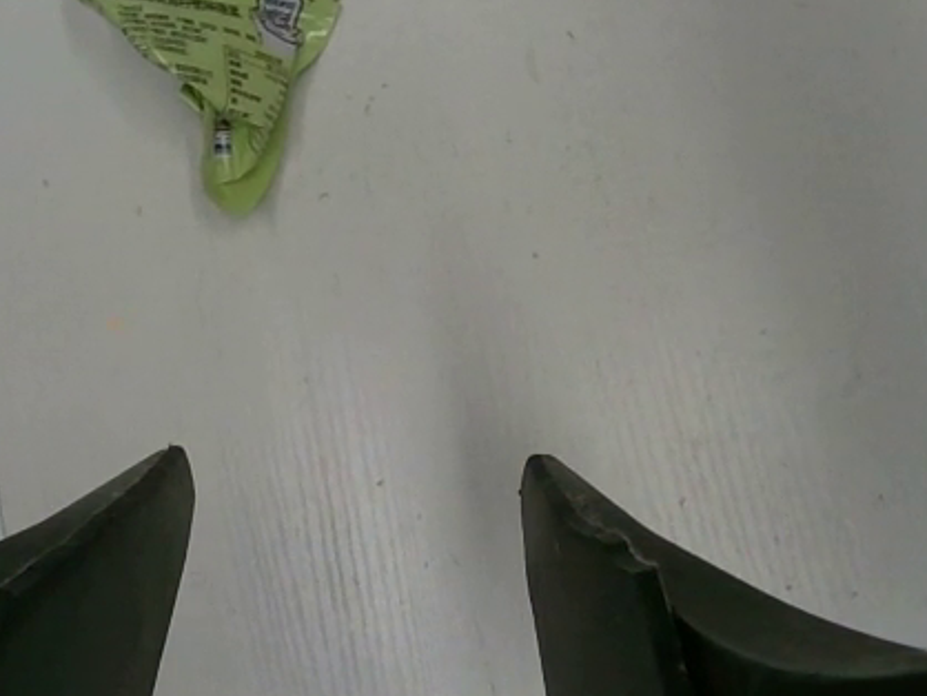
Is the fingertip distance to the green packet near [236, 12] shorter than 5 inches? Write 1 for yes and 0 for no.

0

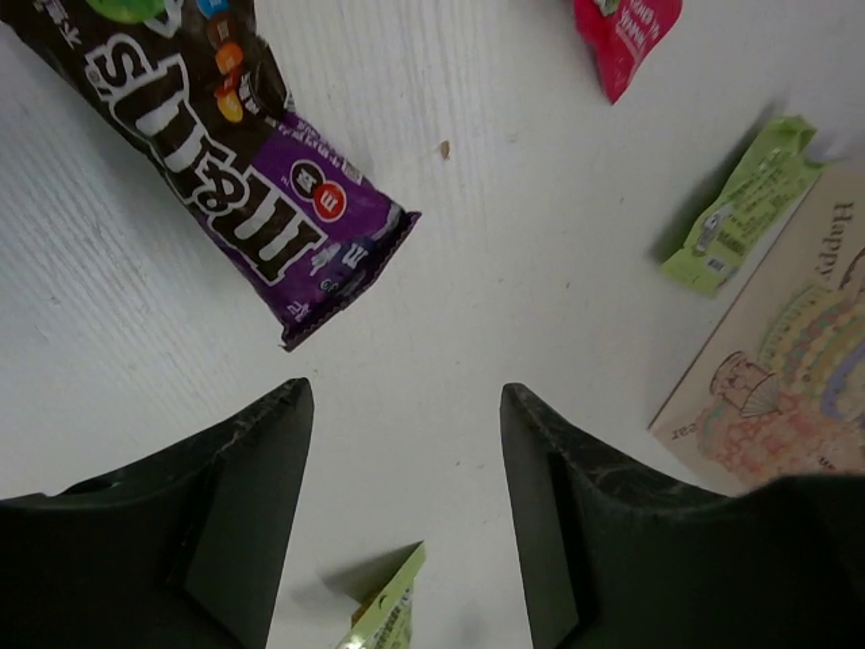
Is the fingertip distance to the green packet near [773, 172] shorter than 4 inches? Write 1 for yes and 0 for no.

0

